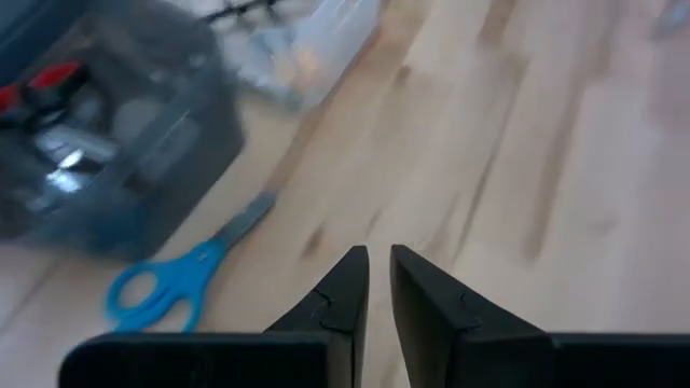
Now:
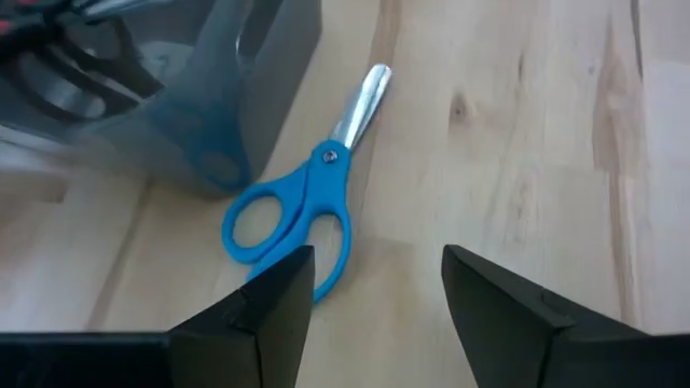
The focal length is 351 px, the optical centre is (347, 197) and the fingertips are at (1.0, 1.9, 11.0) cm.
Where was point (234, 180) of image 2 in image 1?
[129, 257]
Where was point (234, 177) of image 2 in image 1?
[124, 256]
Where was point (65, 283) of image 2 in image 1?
out of view
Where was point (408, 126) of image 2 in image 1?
[270, 246]
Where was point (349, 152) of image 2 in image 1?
[217, 257]
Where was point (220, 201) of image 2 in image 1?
[117, 267]
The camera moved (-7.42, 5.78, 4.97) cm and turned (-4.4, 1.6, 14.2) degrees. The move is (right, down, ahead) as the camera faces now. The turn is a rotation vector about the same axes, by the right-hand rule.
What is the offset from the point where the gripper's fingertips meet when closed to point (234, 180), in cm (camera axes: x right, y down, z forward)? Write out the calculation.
Match in image 1: (129, 257)
Lens distortion: small
Without the rotation = (129, 257) rotated by (4.4, -1.6, -14.2) degrees = (137, 283)
Shift in y = 283 - 180 = 103 px
Pixels from centre = 283 - 197 = 86 px
Depth = (focal length * move down - pixels from centre * move ahead) / shift = (351 * 5.78 - 86 * 4.97) / 103 = (2028.78 - 427.42) / 103 = 1601.36 / 103 = 15.5 cm
Right of the camera = (x - centre x) * depth / focal length = (234 - 347) * 15.5 / 351 = -5.0 cm
Down from the camera = (y - centre y) * depth / focal length = (180 - 197) * 15.5 / 351 = -0.8 cm
Offset = (right, down, depth) - fingertips = (-5.0, -0.8, 15.5) - (1.0, 1.9, 11.0) = (-6.0, -2.7, 4.5) cm
Between the fingers? no
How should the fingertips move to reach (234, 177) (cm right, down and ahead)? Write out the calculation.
Match in image 1: (124, 256)
Lens distortion: small
Without the rotation = (124, 256) rotated by (4.4, -1.6, -14.2) degrees = (132, 284)
Shift in y = 284 - 177 = 107 px
Pixels from centre = 284 - 197 = 87 px
Depth = (focal length * move down - pixels from centre * move ahead) / shift = (351 * 5.78 - 87 * 4.97) / 107 = (2028.78 - 432.39) / 107 = 1596.39 / 107 = 14.9 cm
Right of the camera = (x - centre x) * depth / focal length = (234 - 347) * 14.9 / 351 = -4.8 cm
Down from the camera = (y - centre y) * depth / focal length = (177 - 197) * 14.9 / 351 = -0.8 cm
Offset = (right, down, depth) - fingertips = (-4.8, -0.8, 14.9) - (1.0, 1.9, 11.0) = (-5.8, -2.7, 3.9) cm
Between the fingers? no
